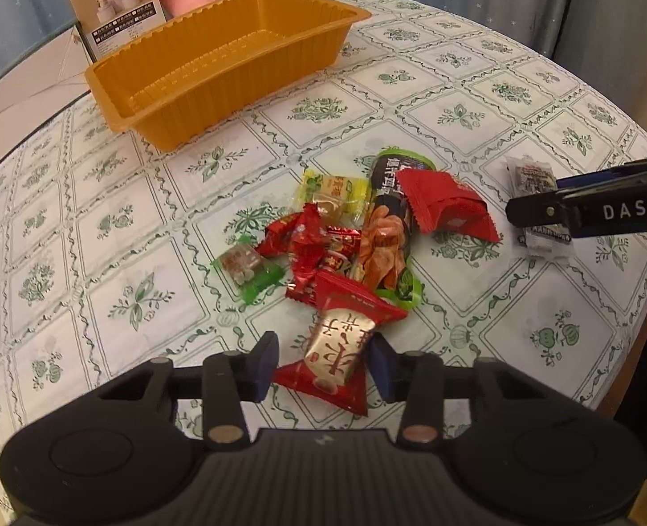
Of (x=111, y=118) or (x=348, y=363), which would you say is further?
(x=111, y=118)

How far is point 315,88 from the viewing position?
0.981 feet

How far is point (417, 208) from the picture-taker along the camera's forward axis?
7.42 inches

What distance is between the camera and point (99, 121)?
321 millimetres

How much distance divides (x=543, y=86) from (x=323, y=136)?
0.29 metres

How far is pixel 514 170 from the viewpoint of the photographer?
20.7cm

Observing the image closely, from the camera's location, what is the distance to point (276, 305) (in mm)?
192

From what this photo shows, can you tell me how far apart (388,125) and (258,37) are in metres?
0.26

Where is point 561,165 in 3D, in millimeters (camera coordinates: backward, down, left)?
(-232, -87, -213)

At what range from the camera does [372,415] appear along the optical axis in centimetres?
15.7

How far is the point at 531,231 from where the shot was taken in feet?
0.59

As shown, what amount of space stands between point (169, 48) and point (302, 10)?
0.17 metres

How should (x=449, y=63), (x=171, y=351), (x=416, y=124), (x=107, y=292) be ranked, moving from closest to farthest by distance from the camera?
1. (x=171, y=351)
2. (x=107, y=292)
3. (x=416, y=124)
4. (x=449, y=63)

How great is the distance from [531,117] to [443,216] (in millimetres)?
201

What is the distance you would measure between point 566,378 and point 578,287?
0.213 feet

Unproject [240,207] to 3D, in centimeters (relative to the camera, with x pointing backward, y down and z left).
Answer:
(-23.1, -4.0, 5.9)

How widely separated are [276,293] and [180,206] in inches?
4.35

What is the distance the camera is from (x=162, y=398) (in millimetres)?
73

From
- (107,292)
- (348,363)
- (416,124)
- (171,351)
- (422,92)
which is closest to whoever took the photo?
(348,363)

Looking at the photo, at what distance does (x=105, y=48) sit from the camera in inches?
14.27

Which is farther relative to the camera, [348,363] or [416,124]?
[416,124]

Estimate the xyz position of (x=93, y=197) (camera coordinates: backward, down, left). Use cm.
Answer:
(-25.5, -6.1, 21.7)

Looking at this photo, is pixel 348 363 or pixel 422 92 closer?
pixel 348 363
